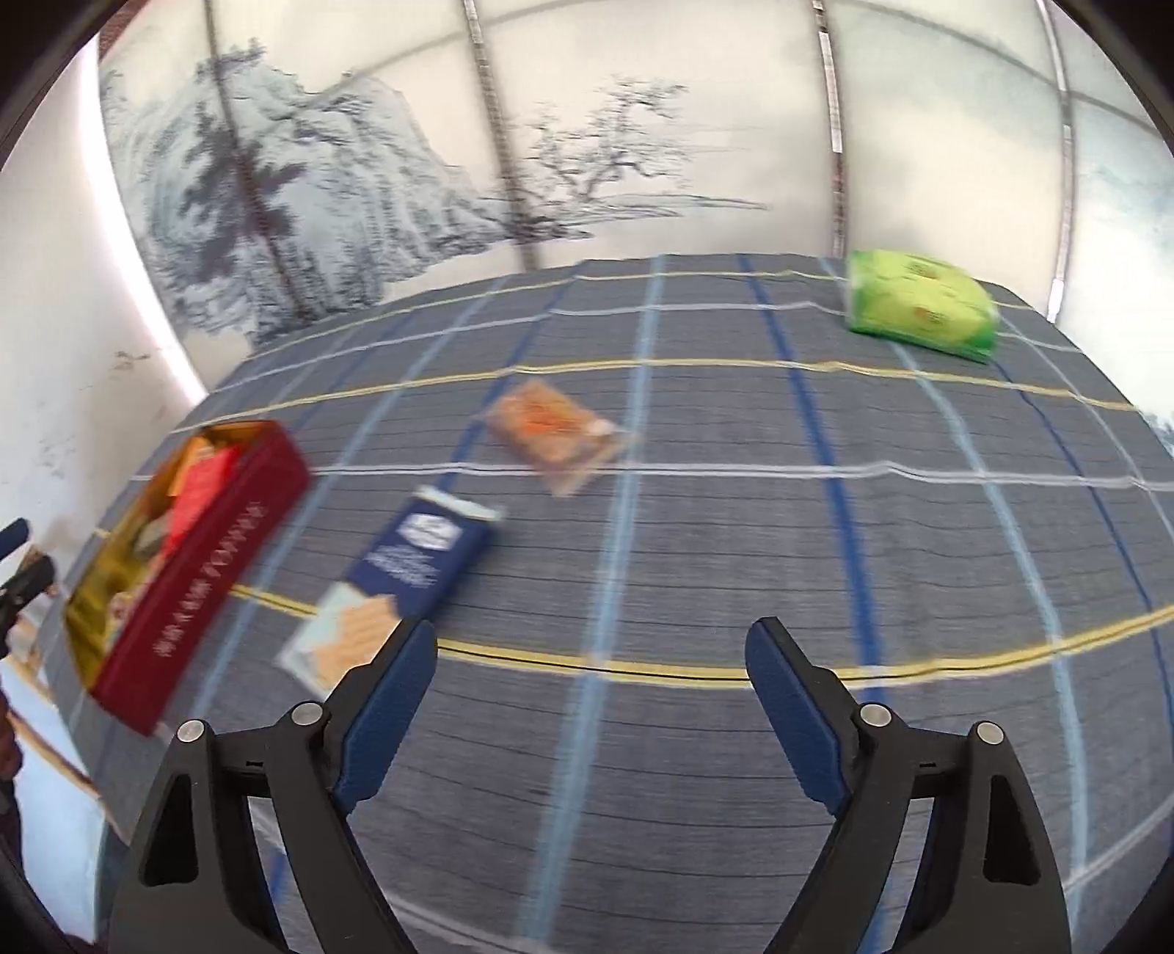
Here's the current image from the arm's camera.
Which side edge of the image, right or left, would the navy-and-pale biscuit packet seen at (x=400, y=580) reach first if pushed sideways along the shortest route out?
left
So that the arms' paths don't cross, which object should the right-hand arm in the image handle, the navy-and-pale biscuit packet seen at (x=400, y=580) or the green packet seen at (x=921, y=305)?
the green packet
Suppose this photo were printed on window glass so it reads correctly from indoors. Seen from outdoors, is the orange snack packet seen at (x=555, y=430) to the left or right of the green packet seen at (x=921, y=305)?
right
